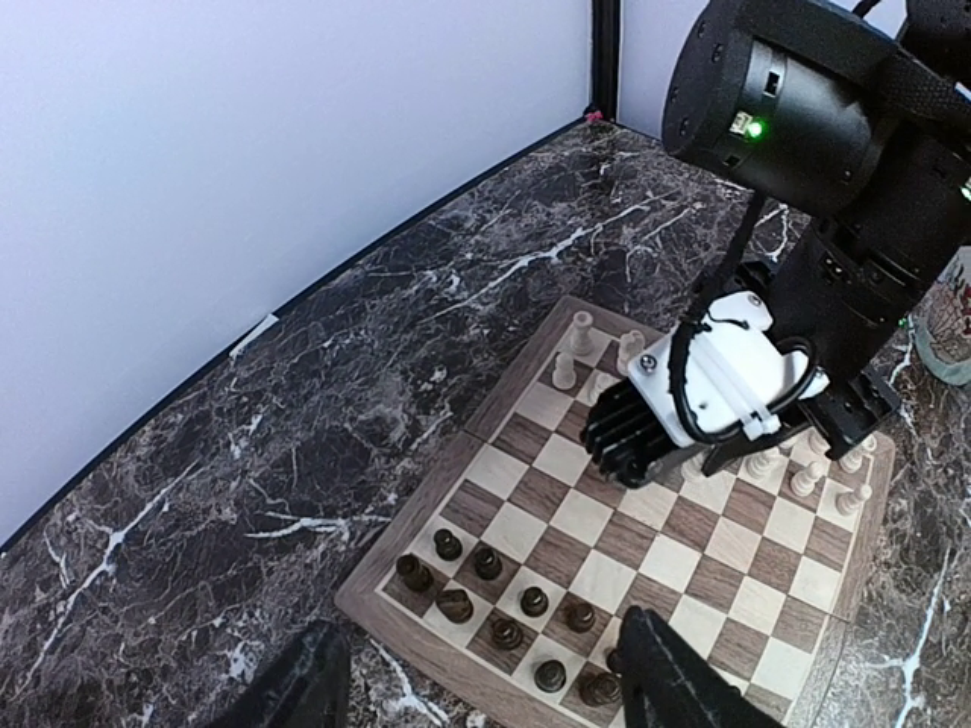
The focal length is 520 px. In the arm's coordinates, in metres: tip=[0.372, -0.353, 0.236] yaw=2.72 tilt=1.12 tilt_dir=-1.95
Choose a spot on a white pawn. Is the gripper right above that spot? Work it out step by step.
White pawn: at (851, 501)
Spot straight below the gripper: (515, 698)
Offset right in the picture ≈ 0.221 m
Offset up in the picture ≈ 0.084 m
Picture right, in the arm's axes = (cos(yaw), sin(yaw)) = (cos(2.72), sin(2.72)) = (-0.912, 0.409)
Picture up, in the arm's axes = (-sin(yaw), cos(yaw)) = (-0.409, -0.912)
Move = offset right · picture right + offset up · picture up = 0.221 · (-0.912, 0.409) + 0.084 · (-0.409, -0.912) = (-0.236, 0.014) m
Goal = tip + move = (0.372, -0.353) + (-0.236, 0.014) = (0.136, -0.339) m
Distance to move = √((-0.236)² + 0.014²) = 0.236 m
Lined up (within 0.02 m)? 0.236 ≥ 0.02, so no
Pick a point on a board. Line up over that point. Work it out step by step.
Board: at (753, 569)
Spot straight below the gripper: (515, 698)
Offset right in the picture ≈ 0.146 m
Offset up in the picture ≈ 0.059 m
Picture right, in the arm's axes = (cos(yaw), sin(yaw)) = (cos(2.72), sin(2.72)) = (-0.912, 0.409)
Picture up, in the arm's axes = (-sin(yaw), cos(yaw)) = (-0.409, -0.912)
Move = offset right · picture right + offset up · picture up = 0.146 · (-0.912, 0.409) + 0.059 · (-0.409, -0.912) = (-0.157, 0.006) m
Goal = tip + move = (0.372, -0.353) + (-0.157, 0.006) = (0.215, -0.347) m
Distance to move = √((-0.157)² + 0.006²) = 0.157 m
Lined up already (within 0.02 m)? 0.157 ≥ 0.02, so no
